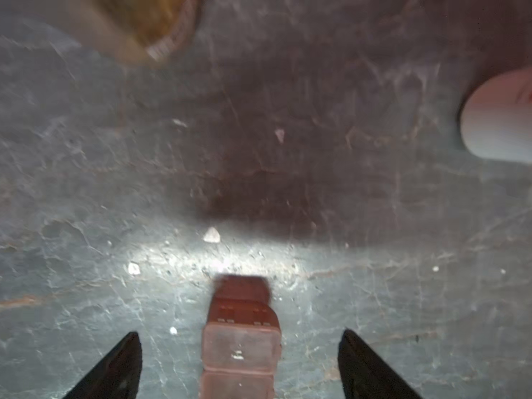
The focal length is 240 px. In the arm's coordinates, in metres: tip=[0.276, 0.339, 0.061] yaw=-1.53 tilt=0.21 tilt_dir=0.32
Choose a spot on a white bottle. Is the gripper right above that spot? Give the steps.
White bottle: at (525, 112)
Where the gripper would land: (239, 282)
Gap right in the picture ≈ 0.104 m
Gap up in the picture ≈ 0.082 m
Picture right, in the arm's axes = (cos(yaw), sin(yaw)) = (cos(-1.53), sin(-1.53)) = (0.041, -0.999)
Picture up, in the arm's axes = (-sin(yaw), cos(yaw)) = (0.999, 0.041)
Move = gap right × picture right + gap up × picture up = 0.104 × (0.041, -0.999) + 0.082 × (0.999, 0.041) = (0.086, -0.101) m
Target = tip + move = (0.276, 0.339) + (0.086, -0.101) = (0.362, 0.238) m
Distance to move = √(0.086² + (-0.101)²) = 0.133 m
Lined up (within 0.02 m)? 0.133 ≥ 0.02, so no
